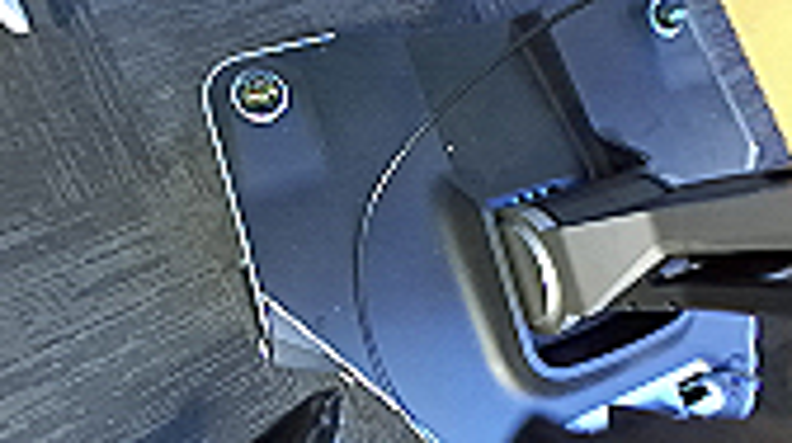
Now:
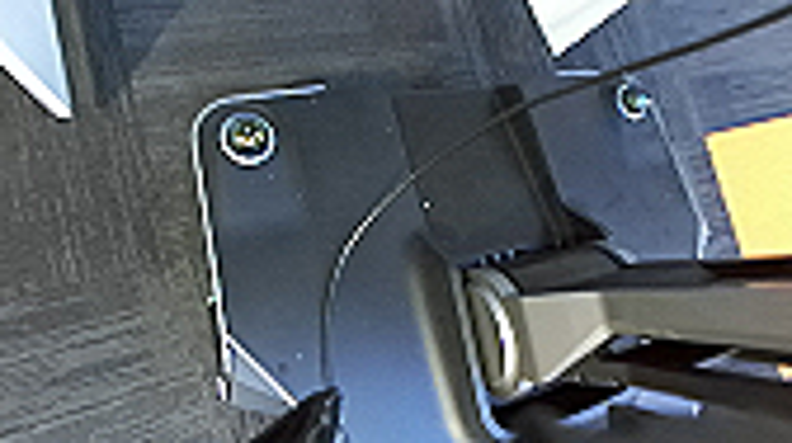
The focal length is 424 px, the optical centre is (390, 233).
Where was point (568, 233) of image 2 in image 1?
[603, 162]
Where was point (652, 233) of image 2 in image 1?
[699, 150]
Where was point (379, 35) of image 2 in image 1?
out of view
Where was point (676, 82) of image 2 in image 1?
out of view
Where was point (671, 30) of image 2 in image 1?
out of view
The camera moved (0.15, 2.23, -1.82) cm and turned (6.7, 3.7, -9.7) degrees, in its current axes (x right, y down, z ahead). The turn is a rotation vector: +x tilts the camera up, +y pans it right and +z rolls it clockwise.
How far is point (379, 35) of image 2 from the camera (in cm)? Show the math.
Match in image 1: out of view, so can't triangulate
Depth by eye: about 81.6 cm
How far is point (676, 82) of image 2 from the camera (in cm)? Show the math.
Match in image 1: out of view, so can't triangulate
Depth by eye: about 106.3 cm
